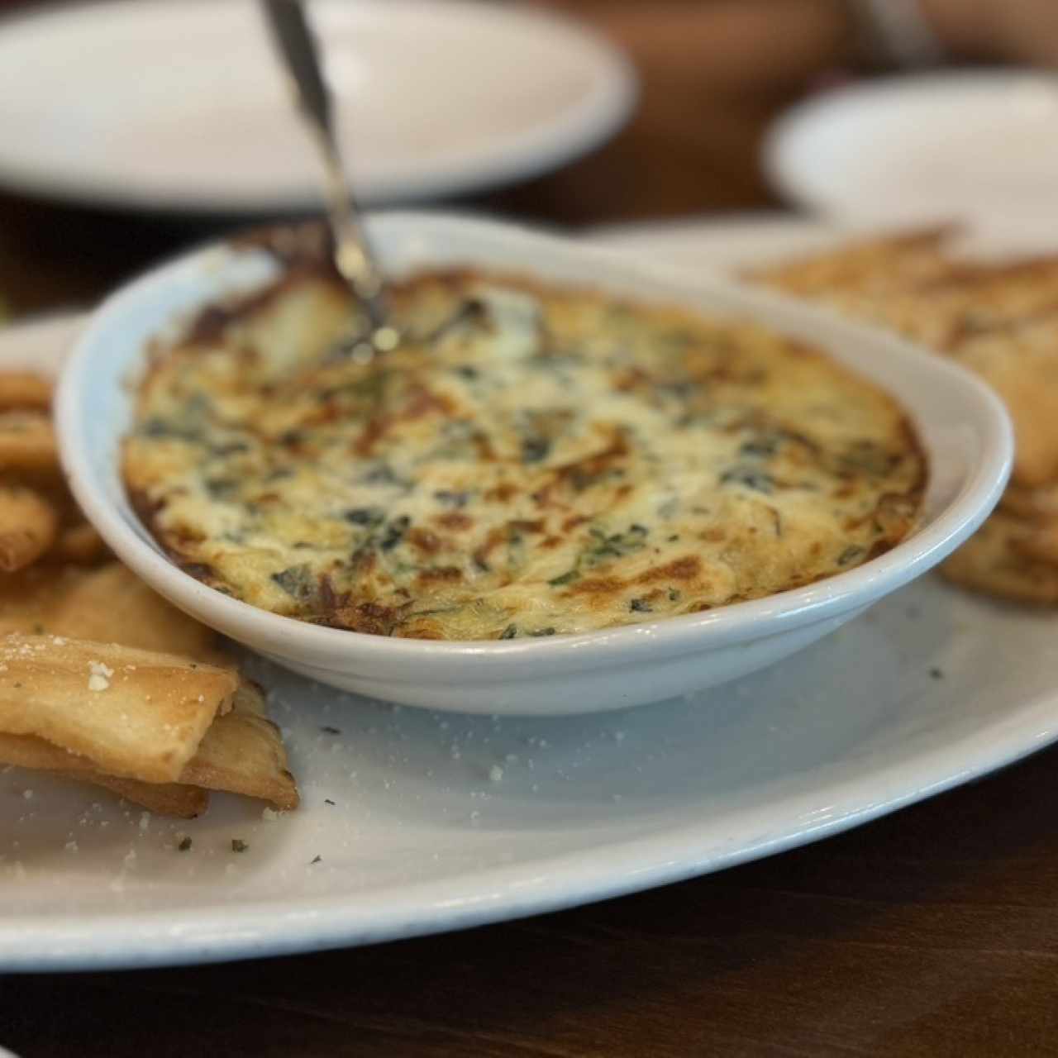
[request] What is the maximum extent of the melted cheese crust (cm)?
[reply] The length of the melted cheese crust is about 15.2 cm.
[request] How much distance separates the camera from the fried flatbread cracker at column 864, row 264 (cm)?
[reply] Seen from the camera, the fried flatbread cracker at column 864, row 264 lies at a depth of 46.0 cm.
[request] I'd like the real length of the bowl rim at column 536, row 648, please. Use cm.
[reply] The estimated length of the bowl rim at column 536, row 648 is 15.2 cm.
